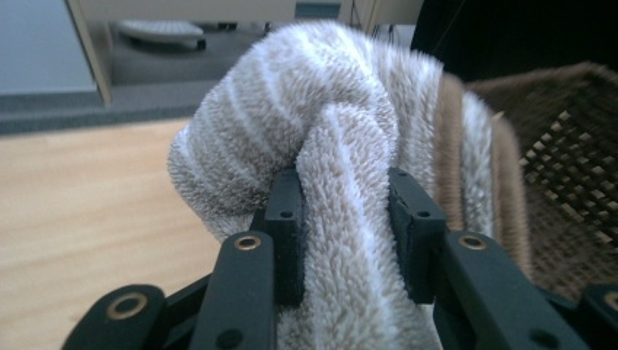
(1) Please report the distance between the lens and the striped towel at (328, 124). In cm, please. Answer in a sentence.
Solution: Along the camera's viewing axis, the striped towel at (328, 124) is 9.2 cm out.
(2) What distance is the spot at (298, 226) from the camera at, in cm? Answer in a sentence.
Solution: The spot at (298, 226) lies at roughly 7.8 cm from the camera.
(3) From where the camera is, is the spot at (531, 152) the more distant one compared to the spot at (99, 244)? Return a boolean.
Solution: true
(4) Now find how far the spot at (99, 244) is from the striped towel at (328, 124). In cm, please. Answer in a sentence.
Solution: Taking depth into account, the striped towel at (328, 124) and the spot at (99, 244) are 20.0 cm apart.
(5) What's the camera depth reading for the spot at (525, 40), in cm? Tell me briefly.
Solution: The spot at (525, 40) is at a depth of 108.5 cm.
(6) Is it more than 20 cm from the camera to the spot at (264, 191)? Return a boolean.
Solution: false
